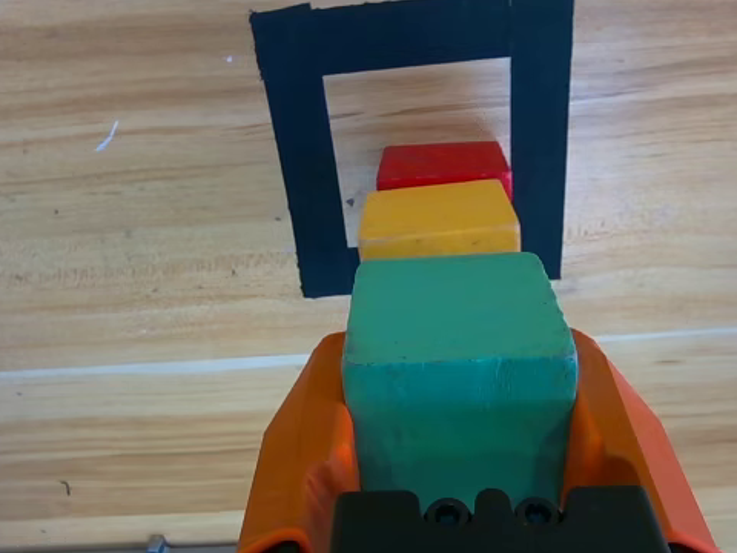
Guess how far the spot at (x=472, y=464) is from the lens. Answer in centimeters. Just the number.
11.0

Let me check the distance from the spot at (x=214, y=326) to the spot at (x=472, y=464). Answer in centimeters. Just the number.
16.7

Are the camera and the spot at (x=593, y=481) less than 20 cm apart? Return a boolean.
True

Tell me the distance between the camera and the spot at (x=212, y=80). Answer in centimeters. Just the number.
21.1

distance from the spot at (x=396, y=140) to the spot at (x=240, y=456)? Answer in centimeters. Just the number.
16.7

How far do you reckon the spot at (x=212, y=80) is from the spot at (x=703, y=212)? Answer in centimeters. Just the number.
18.1

